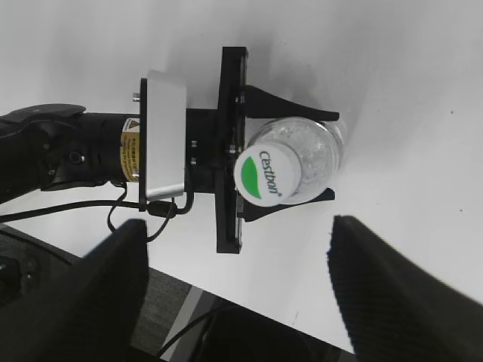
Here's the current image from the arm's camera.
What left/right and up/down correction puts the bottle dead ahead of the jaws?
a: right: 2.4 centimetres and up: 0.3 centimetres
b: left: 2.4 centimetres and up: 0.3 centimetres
a
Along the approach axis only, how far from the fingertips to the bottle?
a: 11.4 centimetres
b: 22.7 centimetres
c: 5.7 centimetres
c
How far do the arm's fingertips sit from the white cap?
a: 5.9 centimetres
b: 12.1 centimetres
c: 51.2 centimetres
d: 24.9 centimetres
a
